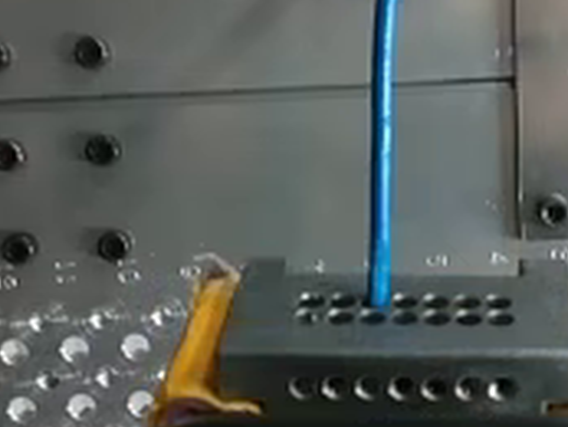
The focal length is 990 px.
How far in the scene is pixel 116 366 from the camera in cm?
33.7

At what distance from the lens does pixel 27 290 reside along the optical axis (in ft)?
1.10

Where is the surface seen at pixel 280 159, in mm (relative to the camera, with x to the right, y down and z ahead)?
(-1, -17, 317)

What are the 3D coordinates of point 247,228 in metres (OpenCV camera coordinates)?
(-0.012, 0.005, 0.323)

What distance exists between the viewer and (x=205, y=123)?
319 millimetres

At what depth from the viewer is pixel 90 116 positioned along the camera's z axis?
32.3cm

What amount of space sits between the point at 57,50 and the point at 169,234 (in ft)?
0.22

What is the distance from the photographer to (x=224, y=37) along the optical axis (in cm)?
31.3

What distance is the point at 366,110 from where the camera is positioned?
1.019 ft

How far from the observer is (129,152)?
1.062ft

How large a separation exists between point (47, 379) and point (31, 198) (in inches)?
2.43

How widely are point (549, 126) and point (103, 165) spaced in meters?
0.14

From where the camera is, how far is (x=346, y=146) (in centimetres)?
31.3

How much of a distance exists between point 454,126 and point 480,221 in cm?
3.2
